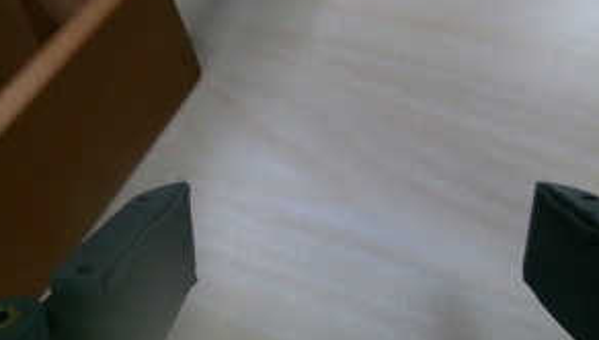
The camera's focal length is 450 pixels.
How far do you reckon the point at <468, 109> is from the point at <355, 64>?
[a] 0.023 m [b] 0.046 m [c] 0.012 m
b
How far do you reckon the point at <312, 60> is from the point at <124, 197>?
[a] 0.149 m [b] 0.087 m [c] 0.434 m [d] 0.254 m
b
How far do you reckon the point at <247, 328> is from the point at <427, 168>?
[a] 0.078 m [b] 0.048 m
a
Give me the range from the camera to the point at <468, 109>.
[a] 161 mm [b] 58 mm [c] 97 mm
a
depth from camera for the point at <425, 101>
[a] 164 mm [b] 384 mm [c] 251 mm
a
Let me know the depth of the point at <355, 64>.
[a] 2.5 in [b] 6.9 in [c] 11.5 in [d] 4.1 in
b
